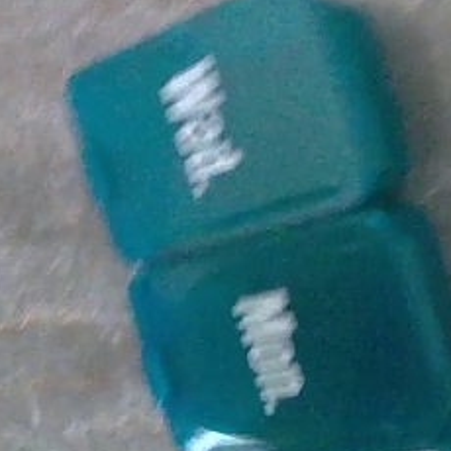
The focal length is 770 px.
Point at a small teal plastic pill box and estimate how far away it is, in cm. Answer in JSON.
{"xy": [250, 118], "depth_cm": 9.4}
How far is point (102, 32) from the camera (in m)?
0.13
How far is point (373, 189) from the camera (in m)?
0.09
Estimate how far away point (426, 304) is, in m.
0.09
